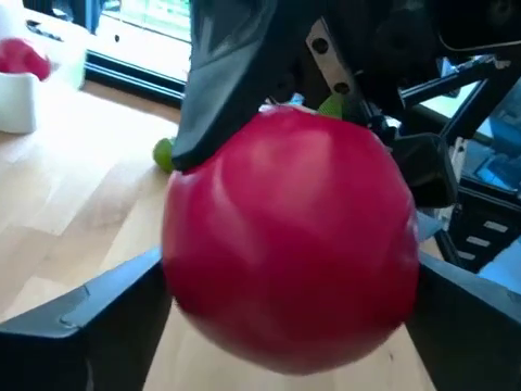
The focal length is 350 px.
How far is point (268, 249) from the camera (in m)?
0.077
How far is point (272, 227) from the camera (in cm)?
7.7
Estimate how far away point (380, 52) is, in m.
0.136
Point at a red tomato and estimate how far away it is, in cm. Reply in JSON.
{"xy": [289, 261], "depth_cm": 7.7}
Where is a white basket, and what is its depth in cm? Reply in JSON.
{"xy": [18, 97], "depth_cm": 39.4}
